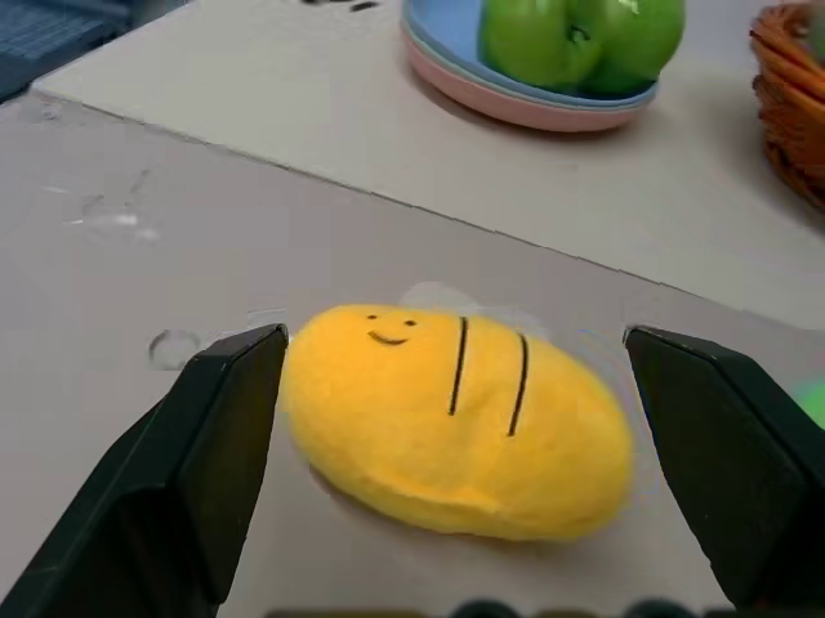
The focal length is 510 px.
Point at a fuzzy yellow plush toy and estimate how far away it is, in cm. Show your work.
Position in the image: (456, 424)
Endpoints: (444, 532), (468, 317)
Apparent size = sqrt((468 - 444)**2 + (532 - 317)**2) = 216 px
True size ~ 6.3 cm
Distance from the camera = focal length * true size / apparent size = 510 * 6.3 / 216 = 14.9 cm
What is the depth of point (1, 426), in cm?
15.5
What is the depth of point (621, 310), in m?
0.23
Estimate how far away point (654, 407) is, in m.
0.10
